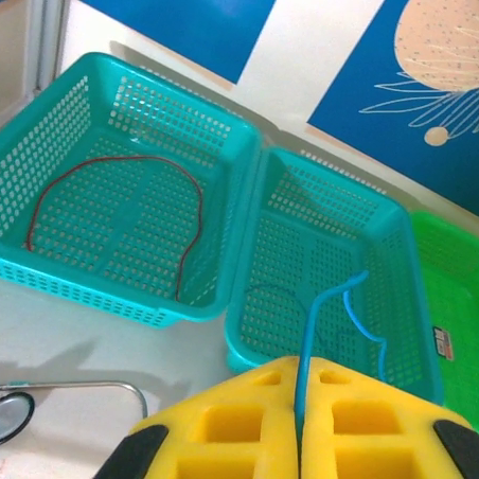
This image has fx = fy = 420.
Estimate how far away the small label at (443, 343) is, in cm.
69.1
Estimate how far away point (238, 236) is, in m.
0.47
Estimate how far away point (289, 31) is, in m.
0.58
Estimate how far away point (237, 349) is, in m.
0.38
